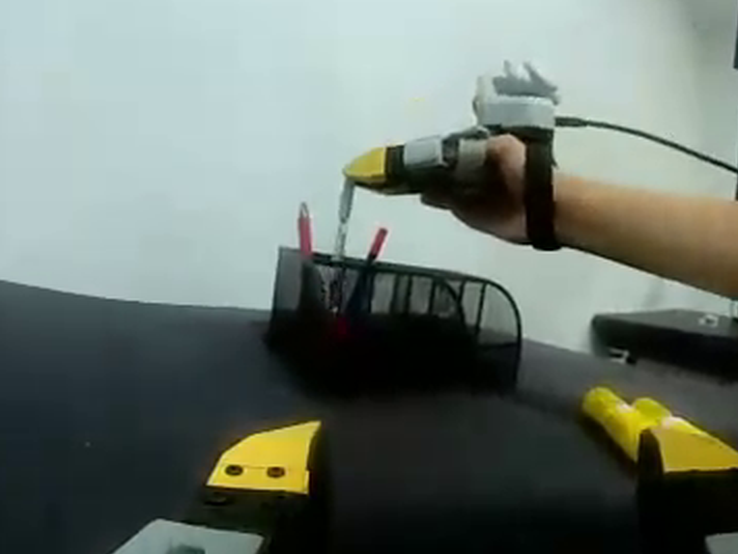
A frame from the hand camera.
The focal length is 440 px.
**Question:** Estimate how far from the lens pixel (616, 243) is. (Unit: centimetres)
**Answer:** 27.3cm

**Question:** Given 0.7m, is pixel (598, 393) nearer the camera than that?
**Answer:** Yes

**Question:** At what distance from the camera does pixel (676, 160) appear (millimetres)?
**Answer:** 1462mm

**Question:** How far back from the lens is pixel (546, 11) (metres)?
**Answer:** 0.845m

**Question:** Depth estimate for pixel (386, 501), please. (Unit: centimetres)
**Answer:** 19.3cm

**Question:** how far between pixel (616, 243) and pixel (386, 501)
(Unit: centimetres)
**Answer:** 22.8cm

